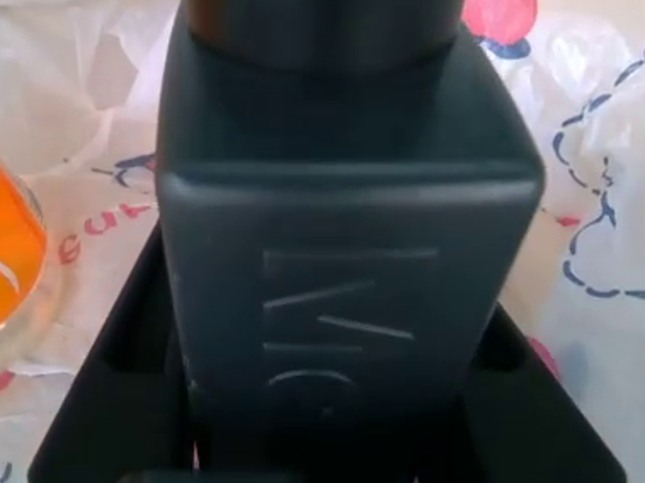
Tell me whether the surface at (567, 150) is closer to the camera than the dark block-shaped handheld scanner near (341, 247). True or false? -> false
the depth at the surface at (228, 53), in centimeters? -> 6.0 cm, roughly.
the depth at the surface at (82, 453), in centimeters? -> Its depth is about 6.8 cm.
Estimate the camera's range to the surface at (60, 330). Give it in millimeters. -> 162 mm.
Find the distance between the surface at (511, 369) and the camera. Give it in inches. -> Maybe 3.5 in.
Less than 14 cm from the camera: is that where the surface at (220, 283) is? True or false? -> true
